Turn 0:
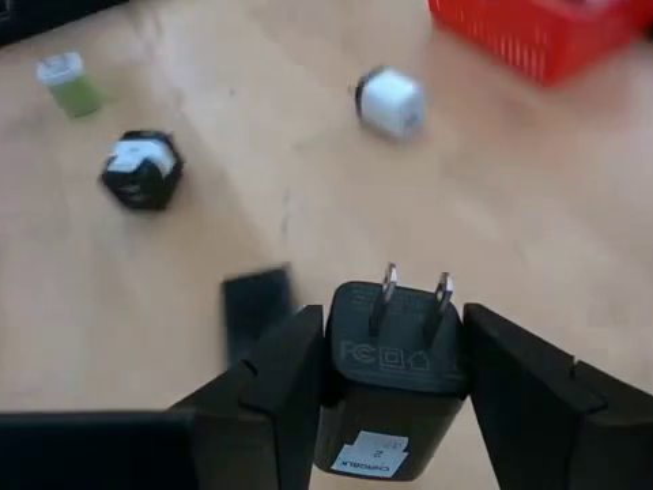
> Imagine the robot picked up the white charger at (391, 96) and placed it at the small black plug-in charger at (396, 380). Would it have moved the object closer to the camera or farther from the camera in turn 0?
Closer.
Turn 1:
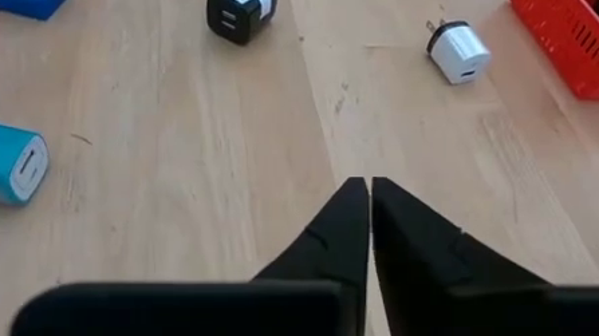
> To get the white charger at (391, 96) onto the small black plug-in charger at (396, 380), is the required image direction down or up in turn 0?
Down.
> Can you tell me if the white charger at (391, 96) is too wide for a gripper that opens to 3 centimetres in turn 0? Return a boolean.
True
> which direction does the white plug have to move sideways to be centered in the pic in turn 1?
Left.
